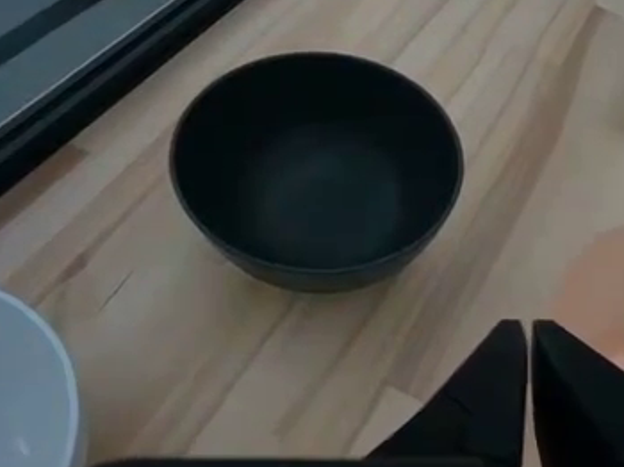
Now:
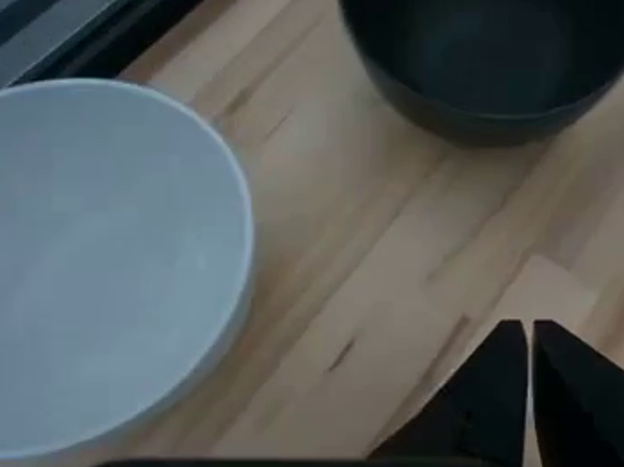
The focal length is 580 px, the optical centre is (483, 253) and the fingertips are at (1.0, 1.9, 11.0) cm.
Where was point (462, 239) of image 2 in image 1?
[315, 381]
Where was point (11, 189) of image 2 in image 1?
out of view
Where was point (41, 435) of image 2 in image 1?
out of view
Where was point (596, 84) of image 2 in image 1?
[426, 227]
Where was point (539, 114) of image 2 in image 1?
[377, 261]
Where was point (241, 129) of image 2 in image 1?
[75, 298]
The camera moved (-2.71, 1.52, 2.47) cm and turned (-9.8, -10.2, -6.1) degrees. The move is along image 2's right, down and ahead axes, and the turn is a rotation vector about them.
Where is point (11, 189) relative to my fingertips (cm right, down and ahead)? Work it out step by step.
Same point in image 1: out of view, so can't triangulate
Depth by eye ≈ 25.5 cm
Right of the camera ≈ -21.1 cm
Down from the camera ≈ -2.9 cm
Offset = (right, down, depth) − fingertips = (-21.1, -2.9, 25.5) − (1.0, 1.9, 11.0) = (-22.1, -4.8, 14.5) cm
Would the fingertips close on that exact spot? no
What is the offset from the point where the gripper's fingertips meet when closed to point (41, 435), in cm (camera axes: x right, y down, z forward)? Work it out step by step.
Same point in image 1: out of view, so can't triangulate
Depth by eye ≈ 22.5 cm
Right of the camera ≈ -17.4 cm
Down from the camera ≈ 7.2 cm
Offset = (right, down, depth) − fingertips = (-17.4, 7.2, 22.5) − (1.0, 1.9, 11.0) = (-18.4, 5.3, 11.5) cm
Would the fingertips close on that exact spot? no
